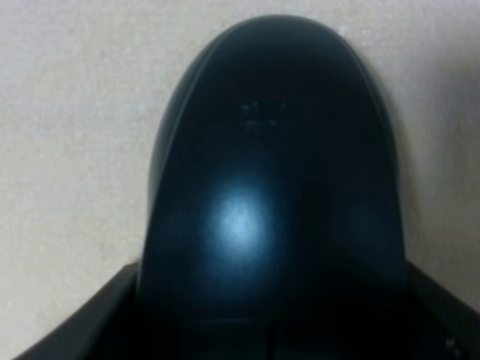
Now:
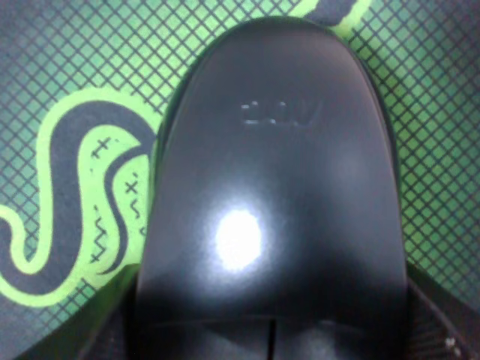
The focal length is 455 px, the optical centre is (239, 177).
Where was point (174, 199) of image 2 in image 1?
moved
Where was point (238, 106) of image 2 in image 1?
moved
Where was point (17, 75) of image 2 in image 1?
out of view
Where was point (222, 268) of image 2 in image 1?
moved
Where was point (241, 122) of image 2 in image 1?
moved
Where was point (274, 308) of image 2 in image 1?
moved
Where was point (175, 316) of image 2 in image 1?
moved
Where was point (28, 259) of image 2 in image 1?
out of view
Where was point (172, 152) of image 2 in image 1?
moved
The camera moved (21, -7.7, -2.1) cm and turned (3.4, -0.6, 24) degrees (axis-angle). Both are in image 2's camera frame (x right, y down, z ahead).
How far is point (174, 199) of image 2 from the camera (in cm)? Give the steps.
In image 1: it moved, so can't triangulate
Depth ≈ 8.9 cm
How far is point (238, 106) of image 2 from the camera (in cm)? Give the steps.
In image 1: it moved, so can't triangulate
Depth ≈ 9.1 cm
